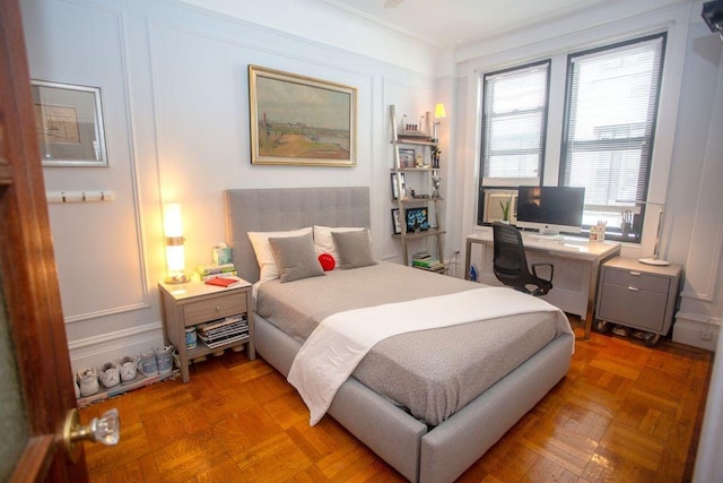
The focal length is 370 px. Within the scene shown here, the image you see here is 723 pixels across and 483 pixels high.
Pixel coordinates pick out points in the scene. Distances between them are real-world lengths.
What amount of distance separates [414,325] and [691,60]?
317cm

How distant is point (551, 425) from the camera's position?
2.10 meters

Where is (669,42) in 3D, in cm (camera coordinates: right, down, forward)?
(255, -165, 306)

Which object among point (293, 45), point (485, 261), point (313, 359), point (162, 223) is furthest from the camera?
point (485, 261)

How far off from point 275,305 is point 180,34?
2.08 m

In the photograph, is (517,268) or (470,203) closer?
(517,268)

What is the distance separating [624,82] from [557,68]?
622 mm

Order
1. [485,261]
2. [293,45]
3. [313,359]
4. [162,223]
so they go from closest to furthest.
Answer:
[313,359] < [162,223] < [293,45] < [485,261]

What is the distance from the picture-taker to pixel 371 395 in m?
1.80

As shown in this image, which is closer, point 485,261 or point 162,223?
point 162,223

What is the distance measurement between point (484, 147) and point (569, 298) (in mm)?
1966

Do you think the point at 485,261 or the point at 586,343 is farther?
the point at 485,261

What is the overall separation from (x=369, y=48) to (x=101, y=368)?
12.0ft

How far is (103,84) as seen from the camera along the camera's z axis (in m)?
2.40

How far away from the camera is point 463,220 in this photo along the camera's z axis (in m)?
4.64

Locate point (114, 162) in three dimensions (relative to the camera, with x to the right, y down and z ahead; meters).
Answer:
(-1.67, -0.53, 2.49)

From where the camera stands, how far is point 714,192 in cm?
292

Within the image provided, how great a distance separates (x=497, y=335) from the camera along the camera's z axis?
1.97 m

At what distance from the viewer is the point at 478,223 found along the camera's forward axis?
15.0 feet

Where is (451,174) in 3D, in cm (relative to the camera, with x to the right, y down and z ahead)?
(113, -84, 462)

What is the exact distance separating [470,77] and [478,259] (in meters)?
2.18

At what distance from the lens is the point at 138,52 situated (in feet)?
8.21

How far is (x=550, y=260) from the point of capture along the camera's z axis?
3832 mm
